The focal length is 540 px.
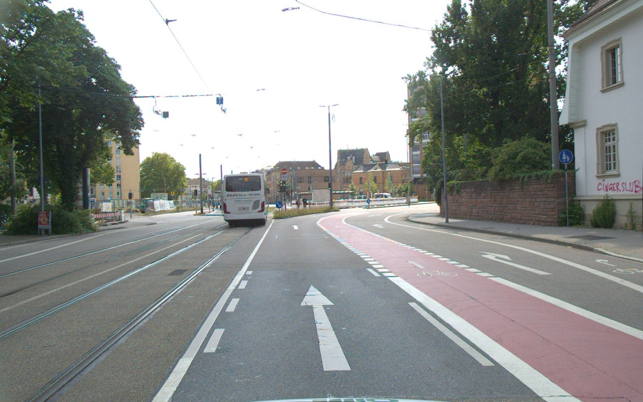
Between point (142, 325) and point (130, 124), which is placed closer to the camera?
point (142, 325)

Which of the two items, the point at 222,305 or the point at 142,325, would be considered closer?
the point at 142,325

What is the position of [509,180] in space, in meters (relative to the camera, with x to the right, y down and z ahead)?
(9.81, -0.89, 29.00)

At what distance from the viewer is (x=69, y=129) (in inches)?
1300

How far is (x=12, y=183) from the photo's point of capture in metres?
42.5

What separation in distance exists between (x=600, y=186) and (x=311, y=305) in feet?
60.6

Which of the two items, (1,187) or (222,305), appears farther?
(1,187)

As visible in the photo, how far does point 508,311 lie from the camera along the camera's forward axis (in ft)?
23.5

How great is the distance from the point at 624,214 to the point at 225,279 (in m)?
16.6

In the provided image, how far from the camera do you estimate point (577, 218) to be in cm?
2335

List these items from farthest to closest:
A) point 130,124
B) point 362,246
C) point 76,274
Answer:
point 130,124 > point 362,246 > point 76,274

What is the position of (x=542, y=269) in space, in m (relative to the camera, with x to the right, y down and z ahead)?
(4.45, 1.40, 11.15)

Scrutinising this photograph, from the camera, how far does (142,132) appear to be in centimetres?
3491

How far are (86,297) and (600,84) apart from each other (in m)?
20.7

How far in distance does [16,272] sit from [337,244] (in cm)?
978

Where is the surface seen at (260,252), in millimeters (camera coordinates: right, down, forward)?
(-2029, 1591, 16433)

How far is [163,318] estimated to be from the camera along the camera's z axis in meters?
7.26

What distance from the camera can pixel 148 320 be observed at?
7.18 metres

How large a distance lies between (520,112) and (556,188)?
12222 millimetres

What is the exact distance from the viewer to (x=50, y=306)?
850 cm

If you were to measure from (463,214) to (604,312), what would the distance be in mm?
30094

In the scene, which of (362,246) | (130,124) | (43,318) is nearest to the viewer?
(43,318)

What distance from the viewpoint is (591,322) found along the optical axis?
21.2 feet
